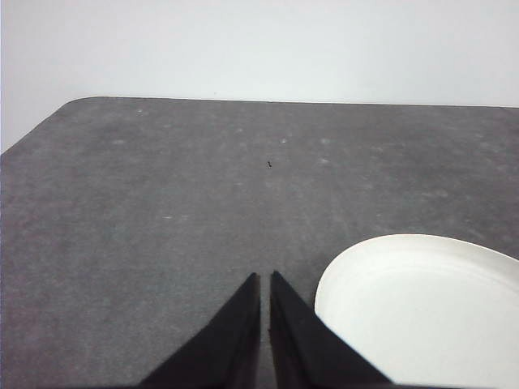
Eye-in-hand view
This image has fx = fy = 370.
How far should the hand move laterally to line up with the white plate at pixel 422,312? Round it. Right: 12cm.
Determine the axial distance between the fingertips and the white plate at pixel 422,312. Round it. 13cm.
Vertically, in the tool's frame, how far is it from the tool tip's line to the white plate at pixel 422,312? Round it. Down: 11cm.
